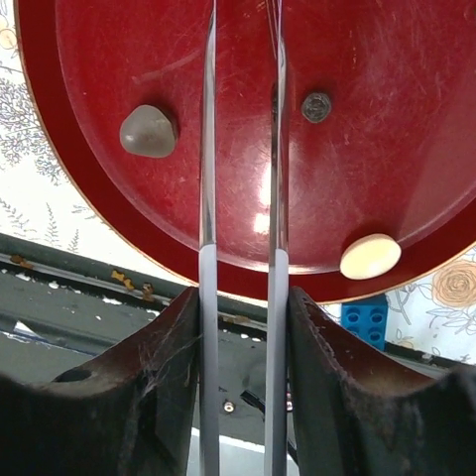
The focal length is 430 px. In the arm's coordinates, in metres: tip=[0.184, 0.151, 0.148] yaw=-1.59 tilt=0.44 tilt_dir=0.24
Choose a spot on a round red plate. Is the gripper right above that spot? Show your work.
Round red plate: pixel (432, 148)
Where the gripper would land: (272, 176)
Offset right in the image ≈ 0.097 m
Offset up in the image ≈ 0.021 m
Image right, in the arm's axes = (cos(yaw), sin(yaw)) = (cos(-1.59), sin(-1.59)) = (-0.019, -1.000)
Image up, in the arm's axes = (-sin(yaw), cos(yaw)) = (1.000, -0.019)
Move = offset right × image right + offset up × image up = 0.097 × (-0.019, -1.000) + 0.021 × (1.000, -0.019) = (0.019, -0.097) m
New position = tip + move = (0.184, 0.151) + (0.019, -0.097) = (0.203, 0.054) m
Distance to move = √(0.019² + (-0.097)²) = 0.099 m
Lined up (within 0.02 m)? 0.099 ≥ 0.02, so no
